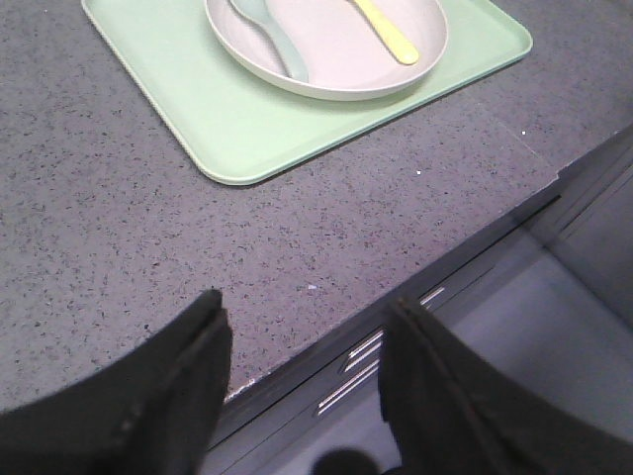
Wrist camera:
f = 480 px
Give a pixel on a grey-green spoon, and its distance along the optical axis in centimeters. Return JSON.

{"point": [269, 33], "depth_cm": 43.4}

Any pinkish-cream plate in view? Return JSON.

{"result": true}

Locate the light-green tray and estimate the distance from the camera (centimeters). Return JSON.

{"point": [227, 128], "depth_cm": 38.1}

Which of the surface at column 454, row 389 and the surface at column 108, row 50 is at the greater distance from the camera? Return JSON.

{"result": "surface at column 108, row 50"}

